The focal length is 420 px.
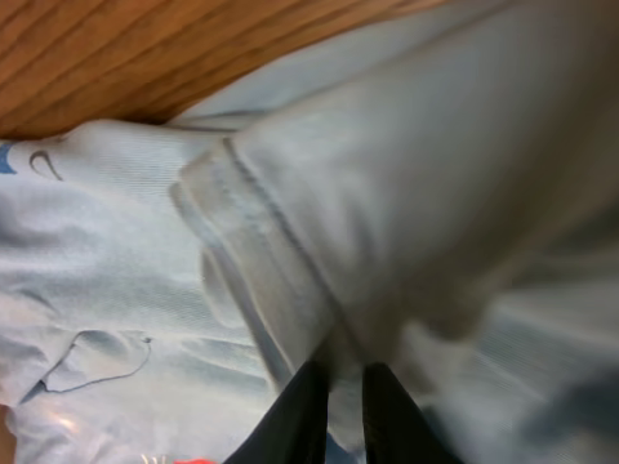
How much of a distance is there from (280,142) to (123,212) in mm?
79

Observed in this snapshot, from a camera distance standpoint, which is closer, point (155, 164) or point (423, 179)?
point (423, 179)

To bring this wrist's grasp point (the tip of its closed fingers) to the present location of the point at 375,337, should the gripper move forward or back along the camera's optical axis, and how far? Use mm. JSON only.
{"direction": "forward", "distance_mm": 28}

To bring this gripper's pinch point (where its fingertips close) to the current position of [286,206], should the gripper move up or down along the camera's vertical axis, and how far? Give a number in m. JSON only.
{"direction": "up", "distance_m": 0.042}

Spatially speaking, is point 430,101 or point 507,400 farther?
point 507,400

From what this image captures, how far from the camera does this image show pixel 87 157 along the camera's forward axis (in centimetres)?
14.5

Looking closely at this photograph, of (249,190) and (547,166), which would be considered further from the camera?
(249,190)

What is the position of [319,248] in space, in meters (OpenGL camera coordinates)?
(0.003, -0.005, -0.119)

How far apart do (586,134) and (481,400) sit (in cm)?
8.2

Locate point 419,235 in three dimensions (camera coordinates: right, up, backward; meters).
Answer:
(0.029, -0.001, -0.107)

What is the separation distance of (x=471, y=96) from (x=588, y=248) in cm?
4.3

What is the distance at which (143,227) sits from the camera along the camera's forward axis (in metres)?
0.162

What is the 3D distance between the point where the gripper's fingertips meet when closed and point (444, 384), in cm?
4.8

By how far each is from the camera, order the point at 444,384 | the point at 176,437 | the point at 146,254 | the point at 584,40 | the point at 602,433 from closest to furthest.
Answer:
1. the point at 584,40
2. the point at 602,433
3. the point at 444,384
4. the point at 146,254
5. the point at 176,437

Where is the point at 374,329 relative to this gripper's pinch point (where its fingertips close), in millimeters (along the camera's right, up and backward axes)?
(12, 6, -28)

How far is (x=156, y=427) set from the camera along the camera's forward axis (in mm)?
271

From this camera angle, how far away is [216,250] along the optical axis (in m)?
0.134

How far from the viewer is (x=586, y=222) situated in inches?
3.41

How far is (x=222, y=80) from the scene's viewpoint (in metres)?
0.126

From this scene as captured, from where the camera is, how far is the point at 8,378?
0.900 feet

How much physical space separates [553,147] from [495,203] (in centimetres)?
1.7

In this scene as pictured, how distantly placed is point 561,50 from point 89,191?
15.4 cm

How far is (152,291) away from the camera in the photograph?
0.581 ft

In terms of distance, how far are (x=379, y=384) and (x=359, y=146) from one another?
0.186ft

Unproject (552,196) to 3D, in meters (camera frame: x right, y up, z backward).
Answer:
(0.054, 0.008, -0.088)

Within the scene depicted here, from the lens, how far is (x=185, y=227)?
0.147 meters

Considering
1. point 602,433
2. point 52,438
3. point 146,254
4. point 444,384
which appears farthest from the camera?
point 52,438
